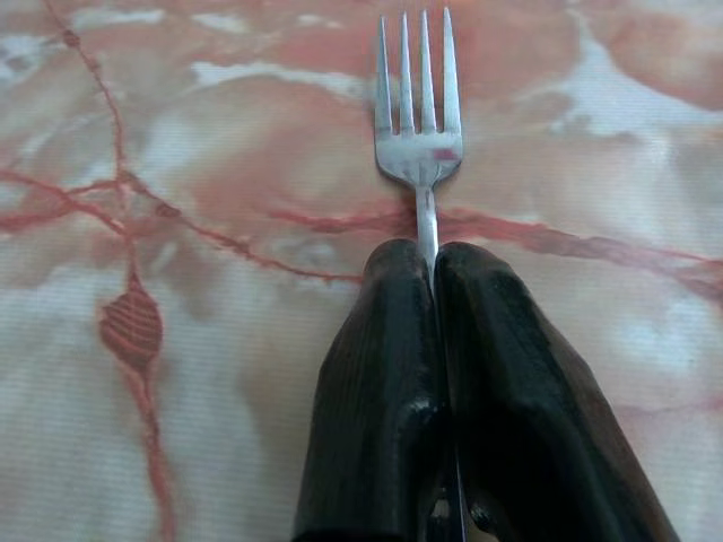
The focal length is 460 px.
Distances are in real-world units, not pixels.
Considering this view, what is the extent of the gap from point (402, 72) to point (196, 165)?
0.229 ft

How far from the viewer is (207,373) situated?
0.095 m

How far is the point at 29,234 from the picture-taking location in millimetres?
125

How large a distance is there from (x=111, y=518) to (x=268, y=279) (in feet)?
0.185

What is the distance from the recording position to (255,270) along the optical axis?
0.110 meters

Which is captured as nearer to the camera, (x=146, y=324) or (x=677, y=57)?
(x=146, y=324)

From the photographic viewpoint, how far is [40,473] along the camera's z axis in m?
0.089

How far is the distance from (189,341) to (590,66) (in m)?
0.138

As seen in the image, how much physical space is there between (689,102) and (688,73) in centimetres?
1.1

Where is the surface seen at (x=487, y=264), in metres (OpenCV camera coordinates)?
(0.028, 0.000, 0.097)

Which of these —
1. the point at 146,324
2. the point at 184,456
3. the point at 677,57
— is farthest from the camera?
the point at 677,57

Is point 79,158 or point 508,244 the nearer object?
point 508,244

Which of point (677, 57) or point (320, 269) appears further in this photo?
point (677, 57)

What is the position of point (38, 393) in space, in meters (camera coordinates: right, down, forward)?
(-0.071, 0.029, 0.100)

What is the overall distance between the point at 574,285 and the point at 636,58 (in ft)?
0.288

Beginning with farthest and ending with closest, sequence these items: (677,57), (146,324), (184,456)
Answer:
(677,57), (146,324), (184,456)

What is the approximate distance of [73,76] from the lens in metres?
0.160

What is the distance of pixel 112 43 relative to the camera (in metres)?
0.170

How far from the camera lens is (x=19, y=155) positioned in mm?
141

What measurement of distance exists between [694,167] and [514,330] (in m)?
0.071

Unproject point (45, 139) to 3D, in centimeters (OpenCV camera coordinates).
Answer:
(-10.1, -4.1, 14.4)

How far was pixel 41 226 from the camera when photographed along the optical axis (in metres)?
0.127

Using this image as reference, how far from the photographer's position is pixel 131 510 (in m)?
0.084
